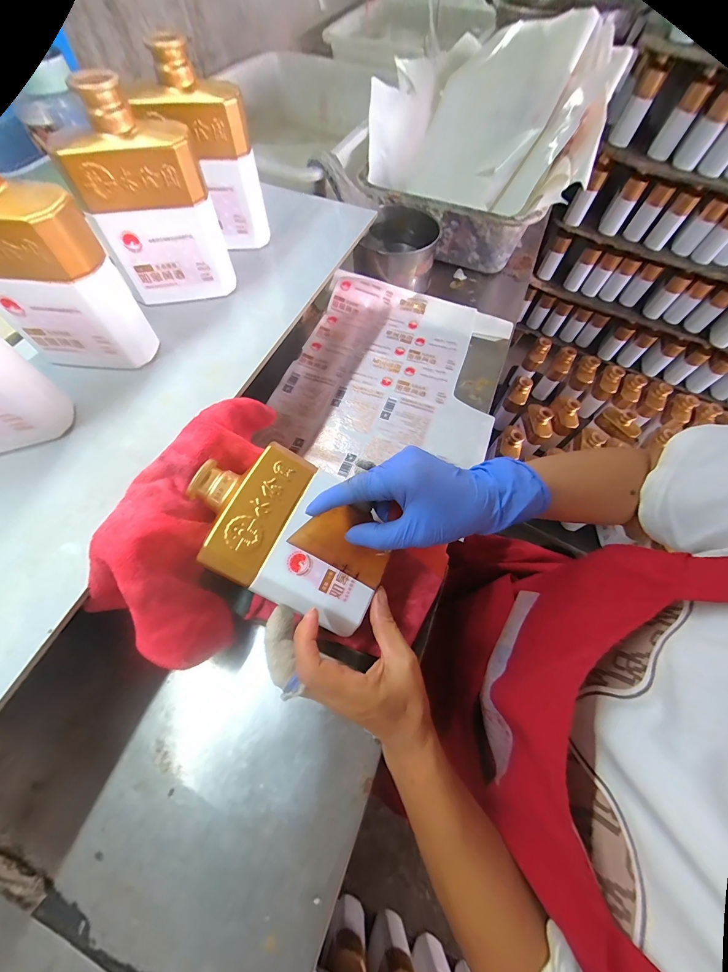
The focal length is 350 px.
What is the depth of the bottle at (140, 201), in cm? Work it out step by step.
Edge pixels: (76, 71), (211, 298)
Physical span ≈ 25.4 cm
Apparent span = sqrt((211 - 76)^2 + (298 - 71)^2) = 264 px
Distance = focal length * physical span / apparent span = 350 * 25.4 / 264 = 33.7 cm
